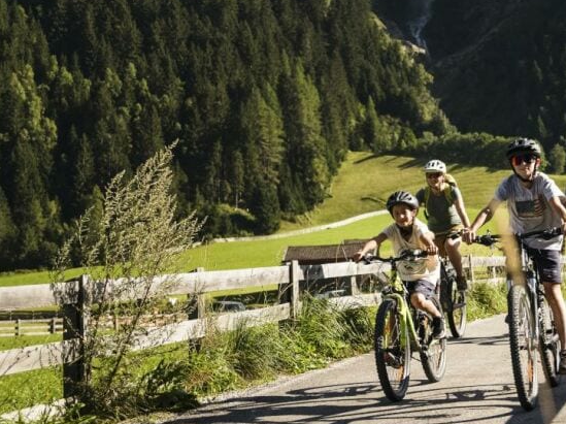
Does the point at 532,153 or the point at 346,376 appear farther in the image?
the point at 346,376

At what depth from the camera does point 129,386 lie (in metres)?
8.80

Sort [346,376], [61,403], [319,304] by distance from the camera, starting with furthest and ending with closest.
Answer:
[319,304]
[346,376]
[61,403]

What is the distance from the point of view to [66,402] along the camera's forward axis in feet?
27.2

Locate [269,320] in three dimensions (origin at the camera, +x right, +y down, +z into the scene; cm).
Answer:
(-16, 133, 1168)

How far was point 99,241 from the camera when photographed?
847 cm

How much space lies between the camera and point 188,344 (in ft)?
34.3

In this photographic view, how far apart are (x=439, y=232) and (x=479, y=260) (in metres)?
14.4

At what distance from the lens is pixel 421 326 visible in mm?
9299

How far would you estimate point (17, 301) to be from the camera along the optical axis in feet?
24.9

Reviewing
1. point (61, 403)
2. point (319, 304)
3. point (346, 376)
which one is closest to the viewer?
point (61, 403)

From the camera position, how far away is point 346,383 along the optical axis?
999 cm

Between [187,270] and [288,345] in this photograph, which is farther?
[288,345]

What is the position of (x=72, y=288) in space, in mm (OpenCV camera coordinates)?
(-1855, 665, 8347)

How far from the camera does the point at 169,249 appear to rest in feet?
29.3

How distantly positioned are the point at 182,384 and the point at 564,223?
4023 millimetres

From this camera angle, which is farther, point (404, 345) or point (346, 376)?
point (346, 376)

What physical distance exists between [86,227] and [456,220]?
5.50 metres

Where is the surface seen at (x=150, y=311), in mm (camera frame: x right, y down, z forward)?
(-1233, 911, 8778)

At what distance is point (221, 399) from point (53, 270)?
2275 millimetres

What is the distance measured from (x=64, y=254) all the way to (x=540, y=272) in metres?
4.24

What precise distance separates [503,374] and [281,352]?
2723 mm

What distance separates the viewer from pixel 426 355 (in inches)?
368
